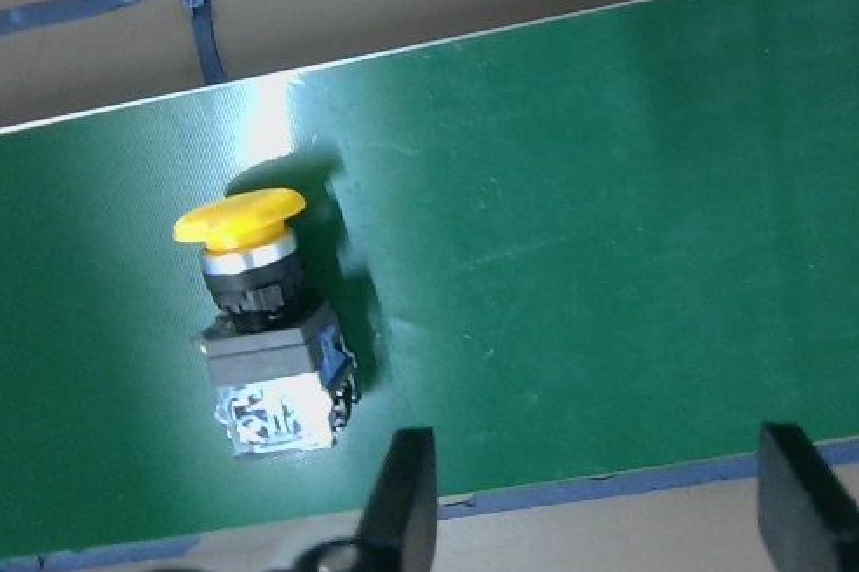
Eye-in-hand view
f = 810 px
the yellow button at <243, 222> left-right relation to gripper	Left.
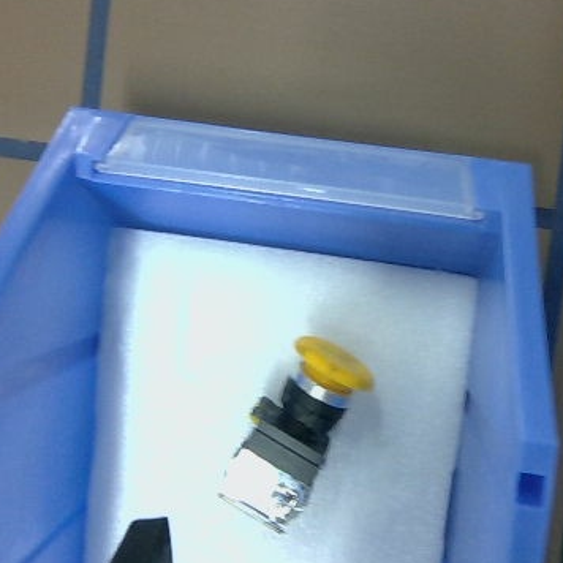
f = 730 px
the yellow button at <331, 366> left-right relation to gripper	Left.
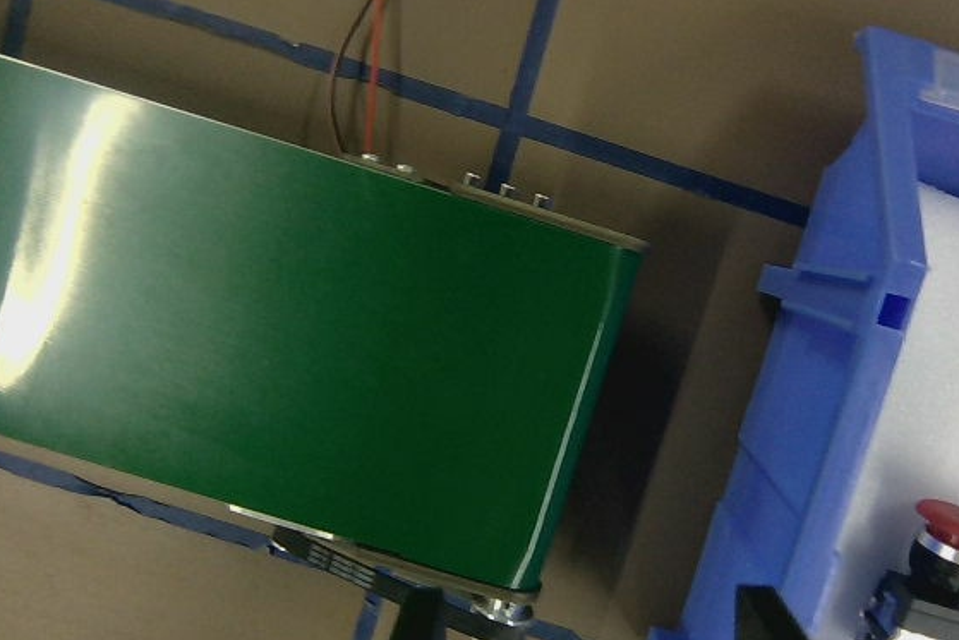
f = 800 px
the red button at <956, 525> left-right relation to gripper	Right.
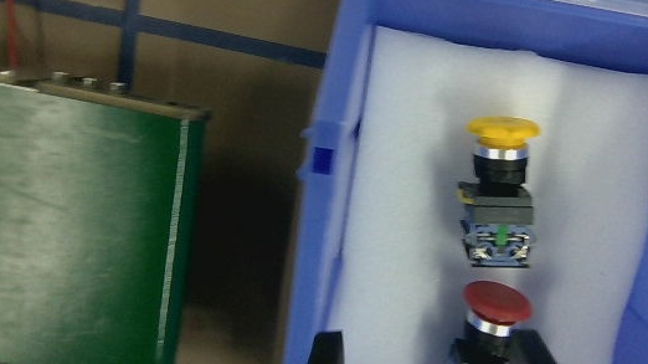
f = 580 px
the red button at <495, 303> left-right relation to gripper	Right.
